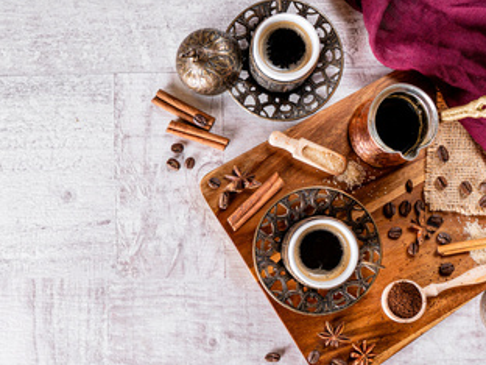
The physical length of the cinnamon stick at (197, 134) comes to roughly 0.059 m.
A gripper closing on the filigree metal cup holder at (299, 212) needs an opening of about 0.113 m.
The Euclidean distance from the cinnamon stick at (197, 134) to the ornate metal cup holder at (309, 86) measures 0.115 m.
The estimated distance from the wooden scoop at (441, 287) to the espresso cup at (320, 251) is 0.119 m.
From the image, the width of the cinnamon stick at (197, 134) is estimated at 0.013 m.
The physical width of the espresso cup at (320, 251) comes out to 0.062 m.
